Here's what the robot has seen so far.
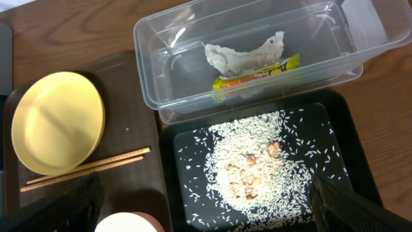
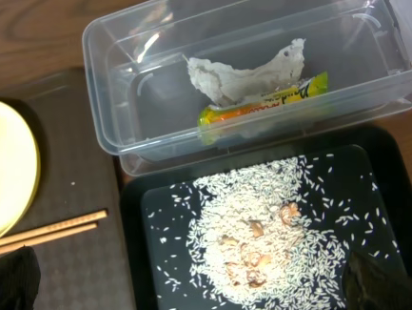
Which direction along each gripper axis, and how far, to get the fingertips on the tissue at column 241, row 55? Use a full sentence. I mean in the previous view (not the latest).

Measured from the fingertips in the gripper frame, the tissue at column 241, row 55 lies 2.3 inches to the right, 0.8 inches up and 10.8 inches forward.

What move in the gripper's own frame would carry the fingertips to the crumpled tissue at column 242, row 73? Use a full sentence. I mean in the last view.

The end effector reaches the crumpled tissue at column 242, row 73 with its fingertips after moving 2.3 inches to the right, 0.8 inches up and 10.8 inches forward.

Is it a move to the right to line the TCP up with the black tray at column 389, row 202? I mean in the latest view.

Yes

